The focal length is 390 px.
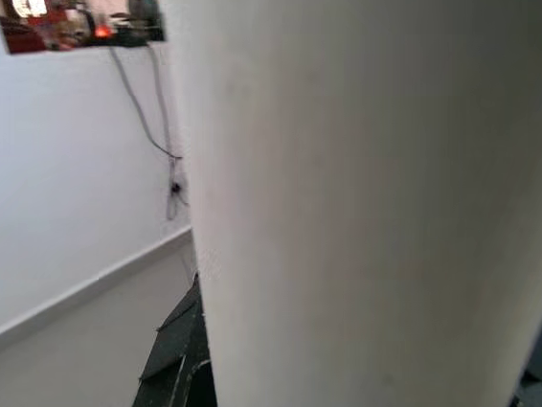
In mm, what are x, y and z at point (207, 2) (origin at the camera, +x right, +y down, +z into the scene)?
(-7, -22, 42)

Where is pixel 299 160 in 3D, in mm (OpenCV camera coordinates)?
(3, -5, 44)

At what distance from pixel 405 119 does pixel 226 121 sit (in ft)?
0.067

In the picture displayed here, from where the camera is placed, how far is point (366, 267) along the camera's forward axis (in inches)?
1.87

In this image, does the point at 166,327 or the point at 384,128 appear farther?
the point at 166,327

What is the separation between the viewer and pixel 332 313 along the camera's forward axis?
0.051 metres

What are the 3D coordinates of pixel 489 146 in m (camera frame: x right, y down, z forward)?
(0.024, -0.006, 0.041)

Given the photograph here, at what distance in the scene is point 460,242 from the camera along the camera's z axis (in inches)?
1.78

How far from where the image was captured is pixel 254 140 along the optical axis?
0.045 m

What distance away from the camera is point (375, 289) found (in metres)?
0.048

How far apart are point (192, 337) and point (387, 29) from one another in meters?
0.060

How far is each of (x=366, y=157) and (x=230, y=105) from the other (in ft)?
0.055

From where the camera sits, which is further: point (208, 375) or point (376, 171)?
point (208, 375)

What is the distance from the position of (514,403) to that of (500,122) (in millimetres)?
48

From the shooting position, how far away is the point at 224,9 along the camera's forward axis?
42 mm

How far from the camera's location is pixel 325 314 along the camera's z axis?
51 millimetres

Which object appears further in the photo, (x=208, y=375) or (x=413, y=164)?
(x=208, y=375)

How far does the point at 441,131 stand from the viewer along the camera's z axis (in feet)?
0.134

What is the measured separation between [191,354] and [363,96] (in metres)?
0.053

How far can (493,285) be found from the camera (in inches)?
1.90
